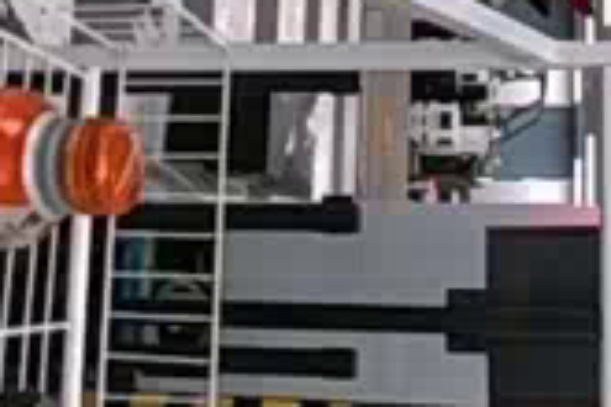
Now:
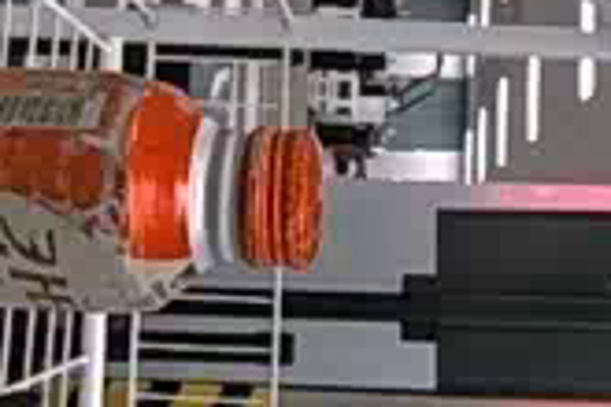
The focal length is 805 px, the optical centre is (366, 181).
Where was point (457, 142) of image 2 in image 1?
[566, 170]
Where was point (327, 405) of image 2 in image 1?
out of view
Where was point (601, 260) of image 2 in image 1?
out of view
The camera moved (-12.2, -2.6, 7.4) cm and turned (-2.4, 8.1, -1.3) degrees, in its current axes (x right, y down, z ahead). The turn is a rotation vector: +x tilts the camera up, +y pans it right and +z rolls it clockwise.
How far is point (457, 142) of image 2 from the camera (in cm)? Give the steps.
In image 1: (566, 170)
Lens distortion: small
With the camera's turn undone = (566, 170) rotated by (2.4, -8.1, 1.3) degrees = (449, 140)
Parallax in x = 449 − 457 = -8 px, too small to triangulate
Estimated depth ≈ 887.8 cm
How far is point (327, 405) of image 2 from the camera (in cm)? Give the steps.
In image 1: out of view, so can't triangulate
Estimated depth ≈ 205.9 cm
